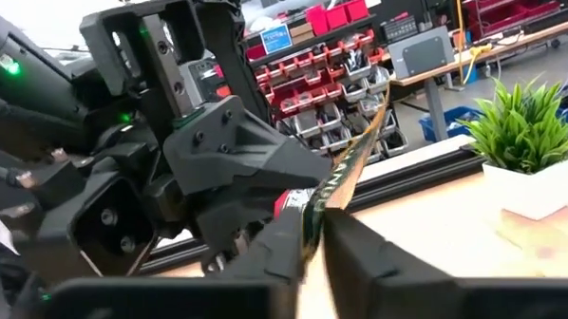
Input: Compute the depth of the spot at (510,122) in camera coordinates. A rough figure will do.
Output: 35 cm
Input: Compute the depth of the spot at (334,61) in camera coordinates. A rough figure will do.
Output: 197 cm
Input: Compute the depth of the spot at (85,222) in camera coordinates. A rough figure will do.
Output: 13 cm
